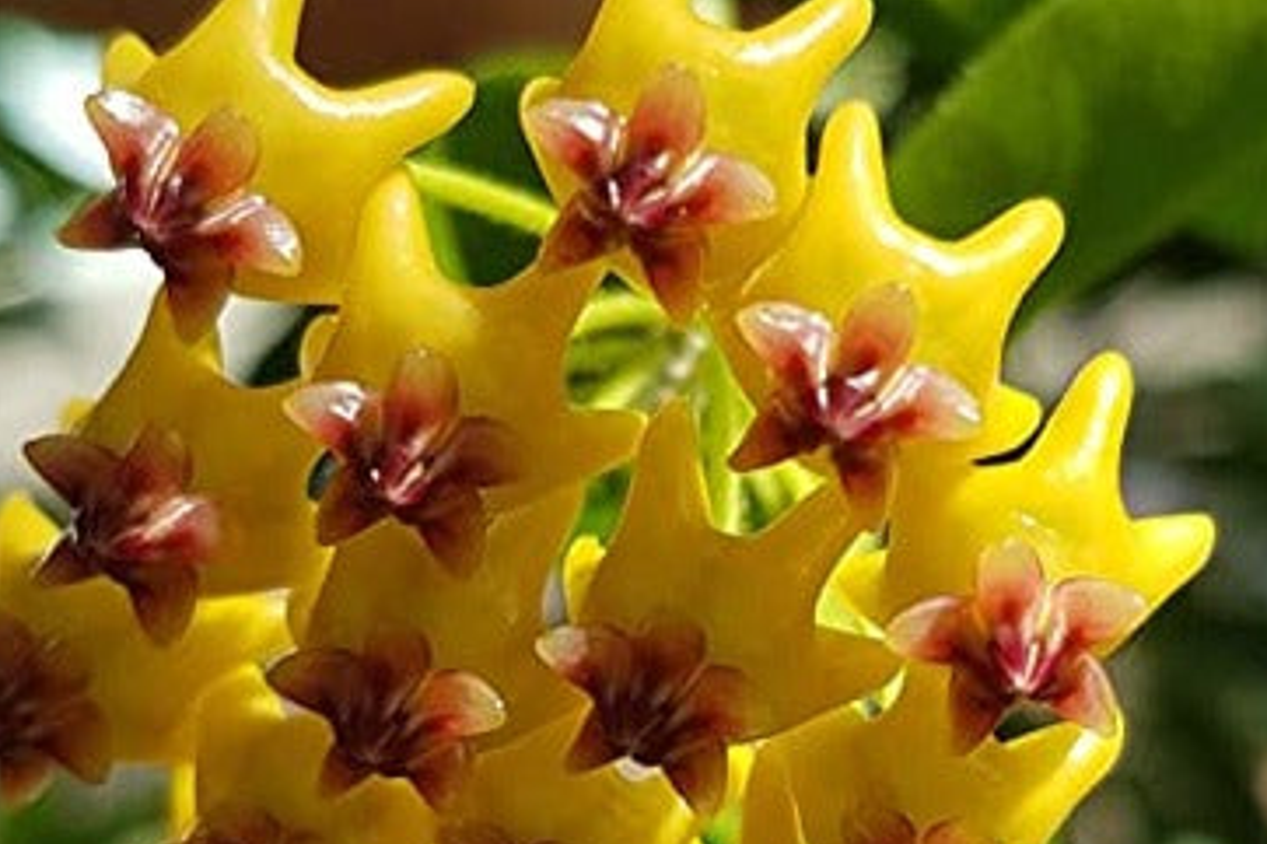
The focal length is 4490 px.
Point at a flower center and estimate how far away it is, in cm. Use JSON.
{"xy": [1023, 642], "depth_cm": 20.8}
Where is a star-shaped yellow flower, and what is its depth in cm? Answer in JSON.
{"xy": [705, 625], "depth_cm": 21.0}
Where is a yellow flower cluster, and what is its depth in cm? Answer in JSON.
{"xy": [533, 660], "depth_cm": 21.7}
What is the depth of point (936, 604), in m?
0.211
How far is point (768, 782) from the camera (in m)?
0.220
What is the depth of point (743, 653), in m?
0.211
